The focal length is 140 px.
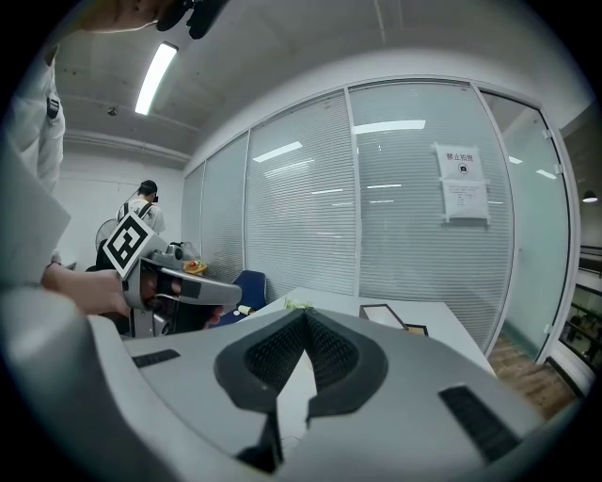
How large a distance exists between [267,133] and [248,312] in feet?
5.733

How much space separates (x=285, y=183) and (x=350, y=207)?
1.909ft

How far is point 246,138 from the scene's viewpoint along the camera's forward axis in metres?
1.403

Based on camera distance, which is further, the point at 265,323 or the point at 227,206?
the point at 227,206

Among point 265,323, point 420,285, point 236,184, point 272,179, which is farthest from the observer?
point 236,184

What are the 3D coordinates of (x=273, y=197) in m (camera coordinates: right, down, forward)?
(-0.275, -0.364, 1.209)

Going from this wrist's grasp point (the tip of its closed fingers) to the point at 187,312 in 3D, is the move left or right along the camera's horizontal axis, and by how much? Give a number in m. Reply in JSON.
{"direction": "left", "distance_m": 0.154}

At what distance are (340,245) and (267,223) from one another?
0.675m

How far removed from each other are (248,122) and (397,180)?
1.772 meters

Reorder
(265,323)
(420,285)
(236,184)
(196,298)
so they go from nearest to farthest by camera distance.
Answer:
(265,323) < (196,298) < (420,285) < (236,184)

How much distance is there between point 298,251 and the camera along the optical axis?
1.094 meters

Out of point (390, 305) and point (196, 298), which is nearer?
point (196, 298)

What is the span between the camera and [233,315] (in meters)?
1.134

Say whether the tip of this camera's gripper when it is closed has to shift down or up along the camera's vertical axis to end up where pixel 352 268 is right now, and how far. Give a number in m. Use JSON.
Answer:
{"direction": "down", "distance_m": 0.144}

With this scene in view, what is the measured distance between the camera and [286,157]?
1.138m

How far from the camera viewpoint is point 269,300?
1.254 metres

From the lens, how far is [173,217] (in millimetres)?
2388

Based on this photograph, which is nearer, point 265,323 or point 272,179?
point 265,323

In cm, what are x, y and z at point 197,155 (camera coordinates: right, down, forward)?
(-209.1, -161.3, 215.7)

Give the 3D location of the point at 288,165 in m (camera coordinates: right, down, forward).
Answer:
(-0.138, -0.623, 1.128)

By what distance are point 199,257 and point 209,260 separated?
37.6 cm

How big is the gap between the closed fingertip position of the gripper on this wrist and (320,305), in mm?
755

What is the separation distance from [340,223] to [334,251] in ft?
0.645

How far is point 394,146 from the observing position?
2.443 feet

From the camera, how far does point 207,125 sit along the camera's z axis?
204.3 cm

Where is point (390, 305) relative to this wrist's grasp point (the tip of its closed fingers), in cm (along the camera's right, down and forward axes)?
(49.9, 32.9, 59.4)

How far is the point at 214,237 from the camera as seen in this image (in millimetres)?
1719
